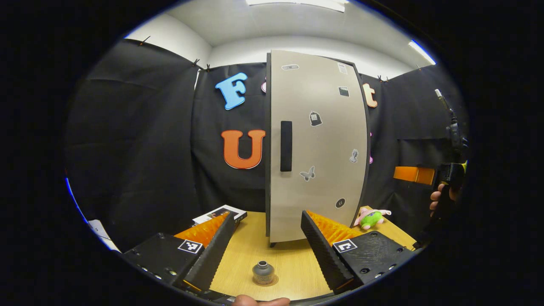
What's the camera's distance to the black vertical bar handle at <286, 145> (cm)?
38.7 centimeters
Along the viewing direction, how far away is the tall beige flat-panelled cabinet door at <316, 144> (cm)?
39.1 centimeters
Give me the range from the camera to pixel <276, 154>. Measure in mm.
394 millimeters
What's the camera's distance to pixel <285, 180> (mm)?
397 millimeters
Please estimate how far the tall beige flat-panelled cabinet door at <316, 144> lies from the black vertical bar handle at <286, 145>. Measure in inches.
3.7 inches
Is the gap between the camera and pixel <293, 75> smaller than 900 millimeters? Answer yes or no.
Yes
